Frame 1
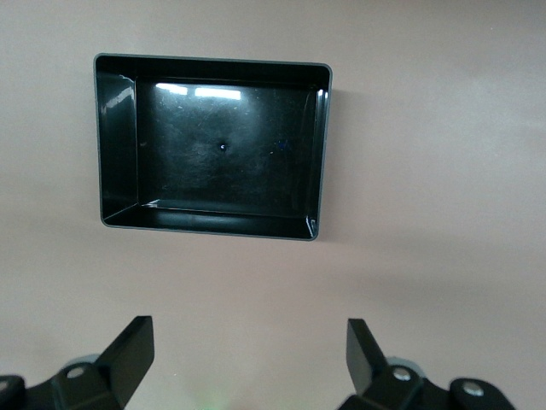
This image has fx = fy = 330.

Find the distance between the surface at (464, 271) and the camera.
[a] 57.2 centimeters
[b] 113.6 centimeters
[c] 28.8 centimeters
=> [a] 57.2 centimeters
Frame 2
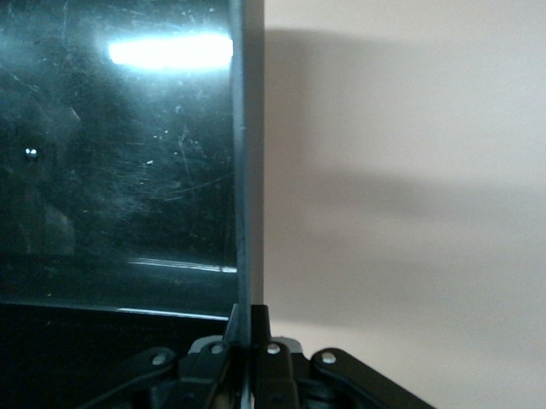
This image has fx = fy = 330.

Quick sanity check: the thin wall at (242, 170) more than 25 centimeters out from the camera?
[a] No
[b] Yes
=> [a] No
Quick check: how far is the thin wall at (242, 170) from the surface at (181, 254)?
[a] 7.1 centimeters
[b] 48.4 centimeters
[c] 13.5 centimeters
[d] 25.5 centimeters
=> [c] 13.5 centimeters
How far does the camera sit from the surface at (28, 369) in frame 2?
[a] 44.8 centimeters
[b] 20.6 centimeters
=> [b] 20.6 centimeters
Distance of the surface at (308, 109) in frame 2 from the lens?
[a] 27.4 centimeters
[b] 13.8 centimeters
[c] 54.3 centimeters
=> [a] 27.4 centimeters
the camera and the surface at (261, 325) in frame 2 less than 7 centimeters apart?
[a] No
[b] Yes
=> [a] No
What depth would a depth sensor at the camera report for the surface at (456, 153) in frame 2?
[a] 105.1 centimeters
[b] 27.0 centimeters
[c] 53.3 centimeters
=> [b] 27.0 centimeters
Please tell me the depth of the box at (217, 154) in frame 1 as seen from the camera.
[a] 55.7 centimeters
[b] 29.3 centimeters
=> [a] 55.7 centimeters
